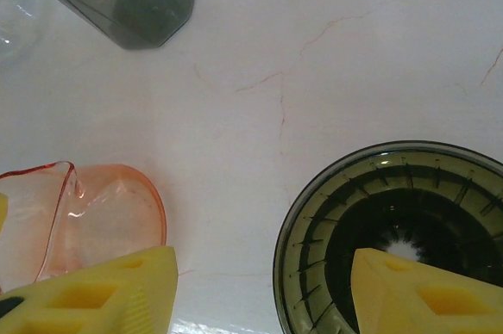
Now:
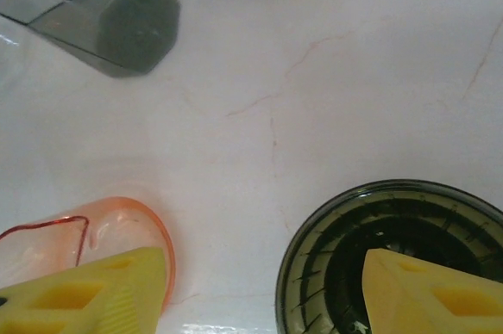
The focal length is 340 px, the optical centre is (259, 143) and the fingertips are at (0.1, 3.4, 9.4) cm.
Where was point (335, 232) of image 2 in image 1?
[341, 199]
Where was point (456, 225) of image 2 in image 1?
[471, 197]
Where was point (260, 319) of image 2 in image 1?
[257, 300]
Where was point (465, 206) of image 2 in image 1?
[483, 170]
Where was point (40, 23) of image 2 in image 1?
out of view
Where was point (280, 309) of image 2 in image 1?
[278, 276]
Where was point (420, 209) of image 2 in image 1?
[433, 180]
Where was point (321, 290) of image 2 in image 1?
[321, 260]
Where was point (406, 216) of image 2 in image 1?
[418, 189]
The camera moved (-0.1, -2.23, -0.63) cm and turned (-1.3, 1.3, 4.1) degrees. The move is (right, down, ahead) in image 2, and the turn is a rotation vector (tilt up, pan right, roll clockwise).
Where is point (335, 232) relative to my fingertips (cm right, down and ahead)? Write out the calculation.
Same point in image 1: (341, 199)
Lens distortion: small
Without the rotation = (341, 199) rotated by (1.3, -1.3, -4.1) degrees = (336, 185)
Shift in y = 185 − 232 = -47 px
Pixels from centre = 185 − 143 = 42 px
Depth = (focal length × move down − pixels from centre × move ahead) / shift = (340 × (-2.23) − 42 × (-0.63)) / (-47) = (-758.2 − (-26.46)) / (-47) = -731.74 / (-47) = 15.6 cm
Right of the camera = (x − centre x) × depth / focal length = (335 − 259) × 15.6 / 340 = 3.5 cm
Down from the camera = (y − centre y) × depth / focal length = (232 − 143) × 15.6 / 340 = 4.1 cm
From the fingertips = (right, down, depth) − fingertips = (3.5, 4.1, 15.6) − (0.1, 3.4, 9.4) = (3.4, 0.7, 6.2) cm
Is that point where the fingertips would close? no
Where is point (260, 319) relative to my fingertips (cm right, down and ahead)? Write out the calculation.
Same point in image 1: (257, 300)
Lens distortion: small
Without the rotation = (257, 300) rotated by (1.3, -1.3, -4.1) degrees = (260, 291)
Shift in y = 291 − 319 = -28 px
Pixels from centre = 291 − 143 = 148 px
Depth = (focal length × move down − pixels from centre × move ahead) / shift = (340 × (-2.23) − 148 × (-0.63)) / (-28) = (-758.2 − (-93.24)) / (-28) = -664.96 / (-28) = 23.7 cm
Right of the camera ≈ 0.1 cm
Down from the camera ≈ 12.4 cm
From the fingertips = (right, down, depth) − fingertips = (0.1, 12.4, 23.7) − (0.1, 3.4, 9.4) = (0.0, 9.0, 14.3) cm
Is that point where the fingertips would close? no
